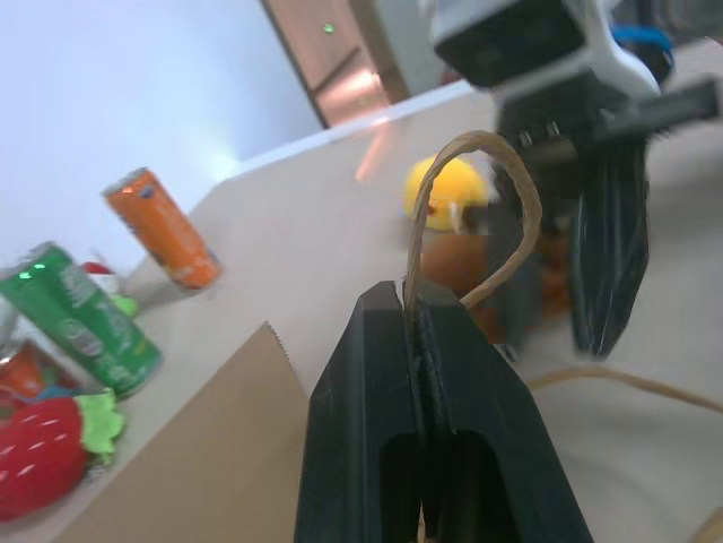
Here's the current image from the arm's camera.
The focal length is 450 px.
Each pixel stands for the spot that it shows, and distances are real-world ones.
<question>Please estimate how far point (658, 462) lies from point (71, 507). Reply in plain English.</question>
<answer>36 cm or so.</answer>
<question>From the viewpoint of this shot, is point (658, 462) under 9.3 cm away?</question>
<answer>no</answer>
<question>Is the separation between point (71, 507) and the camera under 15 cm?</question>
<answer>no</answer>
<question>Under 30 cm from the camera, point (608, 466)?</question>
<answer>yes</answer>
